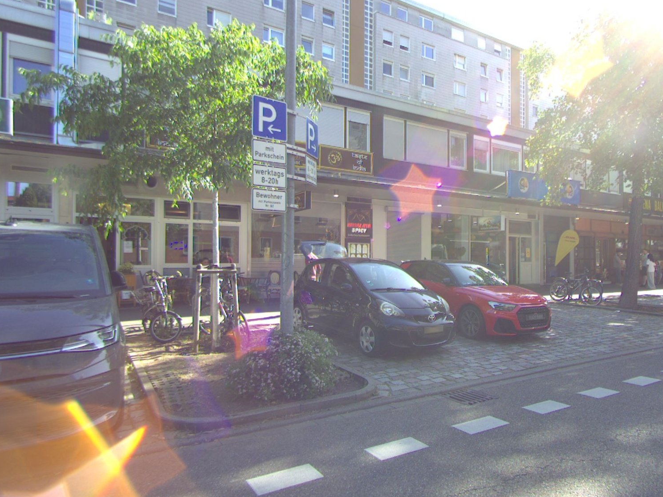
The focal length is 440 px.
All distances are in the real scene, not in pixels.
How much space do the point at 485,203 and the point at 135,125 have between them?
14.7 metres

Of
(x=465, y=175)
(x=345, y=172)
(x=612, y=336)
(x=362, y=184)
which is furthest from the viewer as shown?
(x=465, y=175)

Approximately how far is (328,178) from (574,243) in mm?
17049

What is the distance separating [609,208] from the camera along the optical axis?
78.6ft

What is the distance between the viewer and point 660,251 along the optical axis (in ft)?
85.9

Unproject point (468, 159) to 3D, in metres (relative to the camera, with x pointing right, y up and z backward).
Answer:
(5.81, 3.63, -18.30)

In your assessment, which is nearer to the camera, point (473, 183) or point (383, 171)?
point (383, 171)

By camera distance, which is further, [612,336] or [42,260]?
[612,336]

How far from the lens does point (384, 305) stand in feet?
22.1

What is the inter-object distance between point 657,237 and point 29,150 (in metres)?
31.7

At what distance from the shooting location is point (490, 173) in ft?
63.2

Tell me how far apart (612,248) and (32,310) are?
88.0 ft

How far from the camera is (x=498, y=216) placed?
17.1 meters

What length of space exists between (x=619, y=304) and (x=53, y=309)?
47.8ft

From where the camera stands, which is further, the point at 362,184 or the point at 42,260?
the point at 362,184

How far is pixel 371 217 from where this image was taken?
16.1m

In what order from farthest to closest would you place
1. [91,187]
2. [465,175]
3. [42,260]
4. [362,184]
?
[465,175] → [362,184] → [91,187] → [42,260]

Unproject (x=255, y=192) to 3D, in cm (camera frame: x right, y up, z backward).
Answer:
(-79, 56, -466)

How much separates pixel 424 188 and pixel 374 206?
2.22 m

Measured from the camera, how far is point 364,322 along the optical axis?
6745mm

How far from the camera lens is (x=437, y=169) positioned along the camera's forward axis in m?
17.6

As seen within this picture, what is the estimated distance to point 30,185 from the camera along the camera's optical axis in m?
11.4

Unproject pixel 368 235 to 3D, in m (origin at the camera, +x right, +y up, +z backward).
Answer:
(1.35, 0.47, -15.94)
